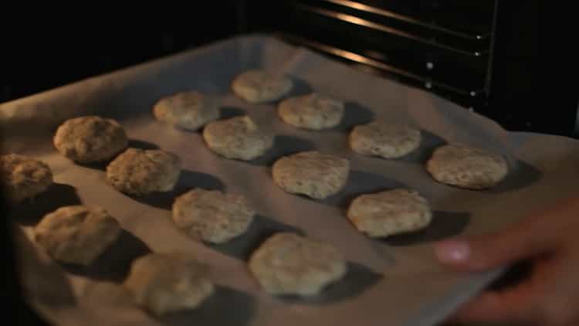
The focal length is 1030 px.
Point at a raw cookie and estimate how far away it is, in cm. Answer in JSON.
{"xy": [296, 265], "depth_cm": 62.0}
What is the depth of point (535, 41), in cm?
68.6
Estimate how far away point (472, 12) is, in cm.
72.1
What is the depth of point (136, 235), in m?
0.659
